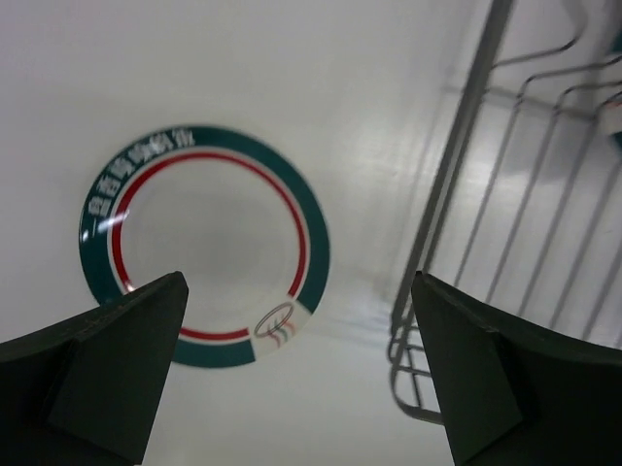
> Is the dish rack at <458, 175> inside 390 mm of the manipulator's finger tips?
Yes.
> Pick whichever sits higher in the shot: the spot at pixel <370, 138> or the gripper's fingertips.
The spot at pixel <370, 138>.
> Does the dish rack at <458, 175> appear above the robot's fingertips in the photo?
Yes.
